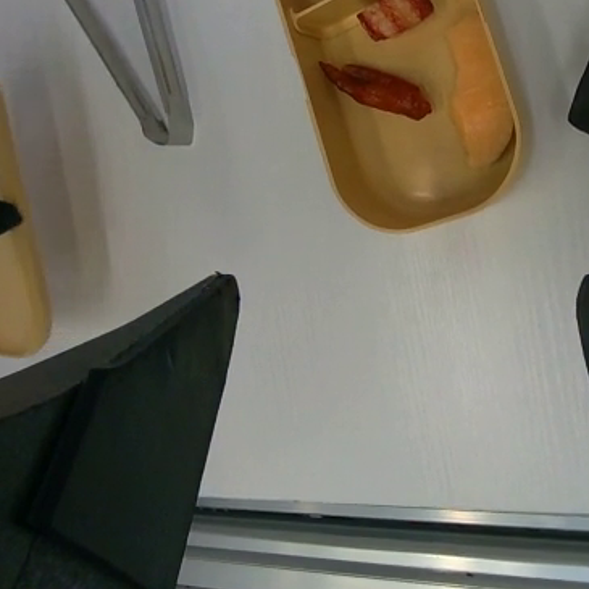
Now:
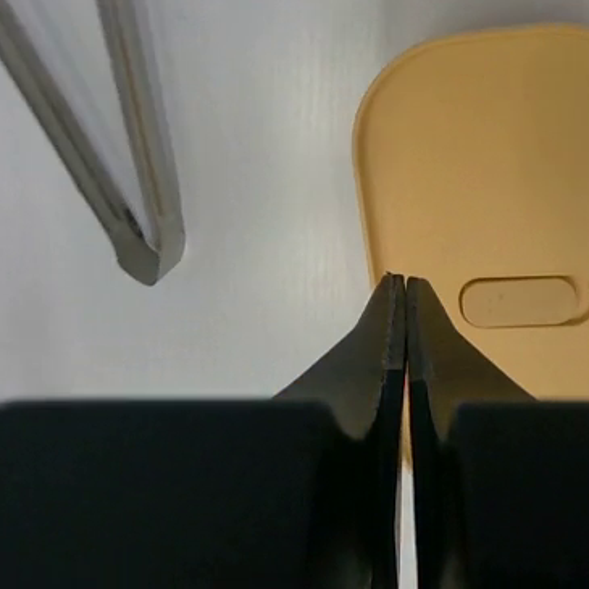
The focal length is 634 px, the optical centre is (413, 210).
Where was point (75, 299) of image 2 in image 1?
[127, 199]
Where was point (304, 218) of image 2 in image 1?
[264, 74]
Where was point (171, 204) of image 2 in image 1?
[179, 90]
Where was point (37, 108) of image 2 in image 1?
[99, 54]
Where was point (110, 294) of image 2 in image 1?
[149, 186]
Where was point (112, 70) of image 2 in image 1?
[140, 13]
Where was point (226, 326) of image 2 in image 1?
[226, 184]
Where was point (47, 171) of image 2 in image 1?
[107, 102]
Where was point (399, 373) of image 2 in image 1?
on the gripper
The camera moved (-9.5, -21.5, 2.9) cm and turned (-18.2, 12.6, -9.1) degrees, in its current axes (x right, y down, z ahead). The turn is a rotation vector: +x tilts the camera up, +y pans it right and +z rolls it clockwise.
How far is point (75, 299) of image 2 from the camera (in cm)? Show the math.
Same point in image 1: (127, 199)
Lens distortion: small
Without the rotation = (127, 199) rotated by (18.2, -12.6, 9.1) degrees = (-70, -99)
Shift in y = -99 − 299 = -398 px
Pixels from centre = -99 − 210 = -309 px
Depth = (focal length × move down − pixels from centre × move ahead) ÷ shift = (634 × (-21.5) − (-309) × 2.9) ÷ (-398) = (-13631 − (-896.1)) ÷ (-398) = -12734.9 ÷ (-398) = 32.0 cm
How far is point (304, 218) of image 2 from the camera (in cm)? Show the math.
Same point in image 1: (264, 74)
Lens distortion: small
Without the rotation = (264, 74) rotated by (18.2, -12.6, 9.1) degrees = (119, -226)
Shift in y = -226 − 218 = -444 px
Pixels from centre = -226 − 210 = -436 px
Depth = (focal length × move down − pixels from centre × move ahead) ÷ shift = (634 × (-21.5) − (-436) × 2.9) ÷ (-444) = (-13631 − (-1264.4)) ÷ (-444) = -12366.6 ÷ (-444) = 27.9 cm
